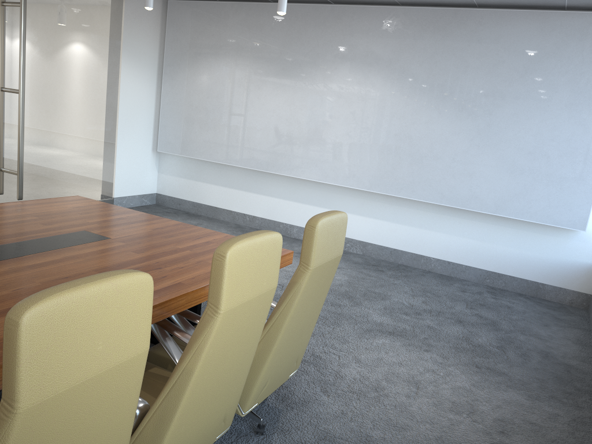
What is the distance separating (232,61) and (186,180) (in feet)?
7.24

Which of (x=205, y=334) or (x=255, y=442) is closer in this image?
(x=205, y=334)

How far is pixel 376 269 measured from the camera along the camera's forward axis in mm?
6945

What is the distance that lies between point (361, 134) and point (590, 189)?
2.92 meters

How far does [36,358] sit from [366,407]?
2744mm

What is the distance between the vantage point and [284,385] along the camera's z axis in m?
3.66

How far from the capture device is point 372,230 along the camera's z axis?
7.51 m

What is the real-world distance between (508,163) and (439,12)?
2104 mm

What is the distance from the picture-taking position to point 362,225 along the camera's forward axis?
24.8 ft

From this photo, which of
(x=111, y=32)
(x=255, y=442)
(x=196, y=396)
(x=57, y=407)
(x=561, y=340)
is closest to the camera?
(x=57, y=407)

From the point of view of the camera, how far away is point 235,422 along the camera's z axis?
3166 millimetres

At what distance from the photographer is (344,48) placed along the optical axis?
713 cm

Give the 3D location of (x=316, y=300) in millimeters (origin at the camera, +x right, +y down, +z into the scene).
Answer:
(118, 452, 2936)

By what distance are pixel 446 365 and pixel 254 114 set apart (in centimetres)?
497

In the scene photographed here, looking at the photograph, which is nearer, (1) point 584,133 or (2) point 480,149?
(1) point 584,133

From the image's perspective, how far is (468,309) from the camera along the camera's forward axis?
19.1 feet

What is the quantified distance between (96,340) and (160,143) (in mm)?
7850

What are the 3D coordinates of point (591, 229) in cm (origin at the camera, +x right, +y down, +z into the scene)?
(359, 9, 624)

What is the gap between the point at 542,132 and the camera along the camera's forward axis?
6151mm

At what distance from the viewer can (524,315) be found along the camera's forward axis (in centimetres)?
585

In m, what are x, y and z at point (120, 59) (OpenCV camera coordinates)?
(-2.72, -2.52, 7.95)

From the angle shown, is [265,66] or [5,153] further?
[265,66]

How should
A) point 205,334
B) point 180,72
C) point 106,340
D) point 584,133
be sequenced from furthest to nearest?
point 180,72 > point 584,133 > point 205,334 > point 106,340
